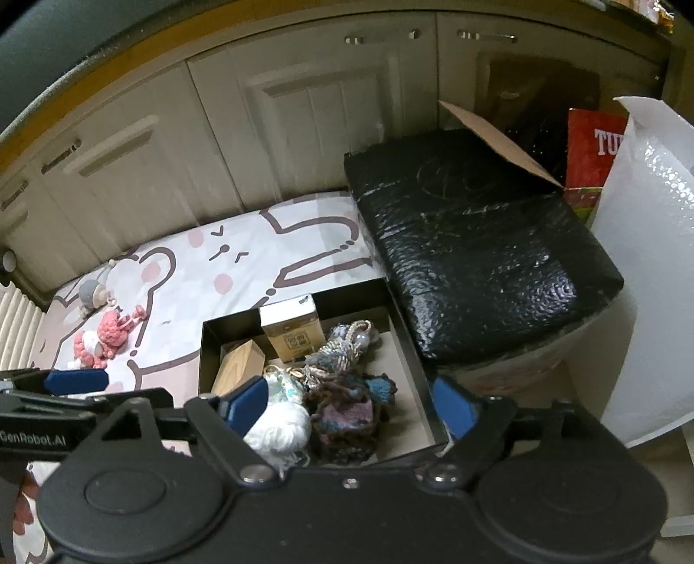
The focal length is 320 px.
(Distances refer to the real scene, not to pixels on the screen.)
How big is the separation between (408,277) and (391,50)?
33.3 cm

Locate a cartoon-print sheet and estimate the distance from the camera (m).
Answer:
(243, 269), 0.450 m

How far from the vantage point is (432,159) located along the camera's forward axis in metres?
0.406

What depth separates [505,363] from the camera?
0.911ft

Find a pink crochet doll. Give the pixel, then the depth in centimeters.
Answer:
[106,334], 36.2 centimeters

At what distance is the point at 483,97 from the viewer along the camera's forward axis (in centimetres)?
42.5

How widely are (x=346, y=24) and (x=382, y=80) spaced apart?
106mm

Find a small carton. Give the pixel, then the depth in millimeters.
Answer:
(293, 330), 307 millimeters

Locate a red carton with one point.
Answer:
(594, 147)

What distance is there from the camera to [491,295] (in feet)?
0.917

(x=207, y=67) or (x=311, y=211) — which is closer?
(x=207, y=67)

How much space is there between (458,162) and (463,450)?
0.414m

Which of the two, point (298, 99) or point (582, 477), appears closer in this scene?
point (582, 477)

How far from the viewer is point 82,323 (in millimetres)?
440

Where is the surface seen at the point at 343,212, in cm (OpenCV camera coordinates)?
(-1.6, -14.0, 49.7)

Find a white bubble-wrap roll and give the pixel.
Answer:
(651, 260)

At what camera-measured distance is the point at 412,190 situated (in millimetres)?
375

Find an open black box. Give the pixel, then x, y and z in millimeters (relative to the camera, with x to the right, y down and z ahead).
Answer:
[208,347], at (-148, 48, 305)

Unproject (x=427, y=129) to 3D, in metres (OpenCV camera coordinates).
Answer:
(0.122, -0.283, 0.469)

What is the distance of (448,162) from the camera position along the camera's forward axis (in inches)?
15.56

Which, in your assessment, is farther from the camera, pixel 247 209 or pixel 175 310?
pixel 247 209

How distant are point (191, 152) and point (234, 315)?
0.297m

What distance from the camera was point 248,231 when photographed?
1.640 ft
